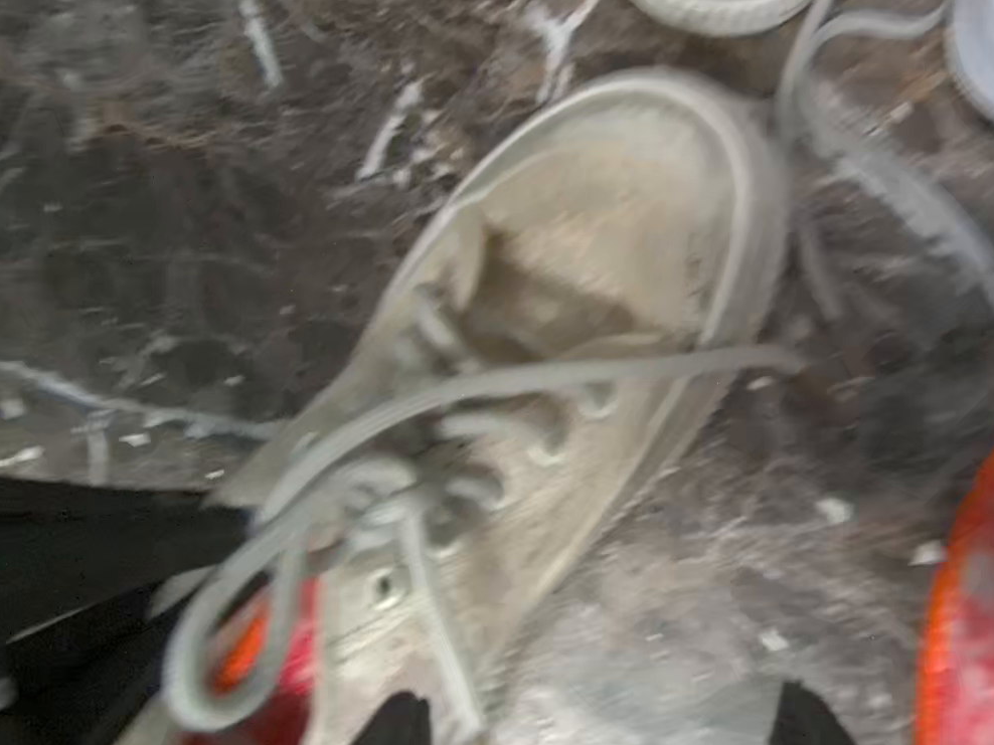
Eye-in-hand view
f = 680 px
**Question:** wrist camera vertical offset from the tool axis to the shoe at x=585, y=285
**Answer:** 18 mm up

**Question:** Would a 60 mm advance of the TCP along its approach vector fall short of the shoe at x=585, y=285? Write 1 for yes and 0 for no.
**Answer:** 1

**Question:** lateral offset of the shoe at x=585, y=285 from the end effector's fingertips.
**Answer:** 3 mm to the left

